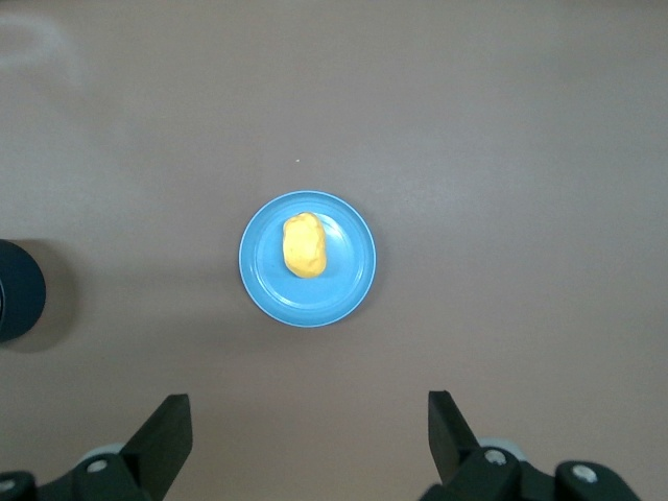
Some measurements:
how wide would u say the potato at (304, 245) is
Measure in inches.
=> ~2.4 in
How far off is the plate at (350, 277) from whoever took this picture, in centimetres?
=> ~59.4 cm
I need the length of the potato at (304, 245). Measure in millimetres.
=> ~91 mm
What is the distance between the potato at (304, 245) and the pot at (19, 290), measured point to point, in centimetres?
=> ~40.4 cm
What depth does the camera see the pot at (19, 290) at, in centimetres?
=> ~55.9 cm
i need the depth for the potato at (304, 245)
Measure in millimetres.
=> ~555 mm
